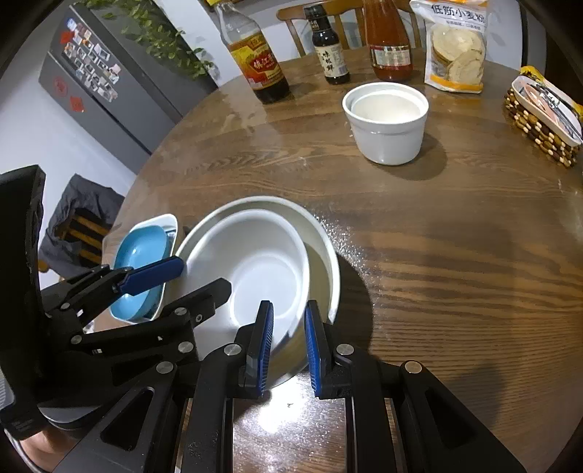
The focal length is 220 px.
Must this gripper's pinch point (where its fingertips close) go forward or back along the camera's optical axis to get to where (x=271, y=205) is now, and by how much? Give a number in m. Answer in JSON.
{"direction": "forward", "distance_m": 0.030}

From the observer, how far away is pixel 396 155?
187 mm

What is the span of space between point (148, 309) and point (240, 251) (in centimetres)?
13.2

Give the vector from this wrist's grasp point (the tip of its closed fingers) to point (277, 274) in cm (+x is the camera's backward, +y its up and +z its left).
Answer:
(-4.2, 1.7, 1.1)

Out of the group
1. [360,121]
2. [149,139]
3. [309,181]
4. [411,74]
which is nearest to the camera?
[360,121]

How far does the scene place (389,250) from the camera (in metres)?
0.175

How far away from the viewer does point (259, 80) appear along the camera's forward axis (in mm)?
299

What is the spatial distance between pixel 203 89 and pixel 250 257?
4.788 ft

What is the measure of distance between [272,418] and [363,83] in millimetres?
466

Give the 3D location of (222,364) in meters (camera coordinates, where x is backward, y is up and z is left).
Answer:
(-0.069, -0.041, 0.024)

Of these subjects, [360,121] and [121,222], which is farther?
[121,222]

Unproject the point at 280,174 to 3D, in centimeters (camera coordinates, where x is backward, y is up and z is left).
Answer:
(-25.5, 8.7, 1.0)

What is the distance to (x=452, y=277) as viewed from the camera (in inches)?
5.72

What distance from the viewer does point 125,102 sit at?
80.0cm

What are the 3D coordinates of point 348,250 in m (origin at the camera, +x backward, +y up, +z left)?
(-0.188, -0.002, -0.050)

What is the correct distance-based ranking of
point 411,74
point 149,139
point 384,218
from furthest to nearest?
point 149,139 > point 411,74 > point 384,218

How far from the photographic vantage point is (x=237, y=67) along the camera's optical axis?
3.285 feet

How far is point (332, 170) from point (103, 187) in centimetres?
104.1

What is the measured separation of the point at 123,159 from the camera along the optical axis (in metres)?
1.339

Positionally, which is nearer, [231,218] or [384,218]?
[231,218]

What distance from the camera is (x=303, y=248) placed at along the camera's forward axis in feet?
0.423

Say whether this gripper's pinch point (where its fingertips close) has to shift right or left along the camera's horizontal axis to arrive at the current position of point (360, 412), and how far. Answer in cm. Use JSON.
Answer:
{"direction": "right", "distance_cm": 1.9}

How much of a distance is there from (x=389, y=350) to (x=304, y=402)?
0.256 feet

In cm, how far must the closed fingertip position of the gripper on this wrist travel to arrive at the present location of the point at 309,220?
5.7

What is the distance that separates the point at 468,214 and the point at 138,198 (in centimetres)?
54.6

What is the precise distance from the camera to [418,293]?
0.153 meters

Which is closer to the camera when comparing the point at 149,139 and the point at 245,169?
the point at 245,169
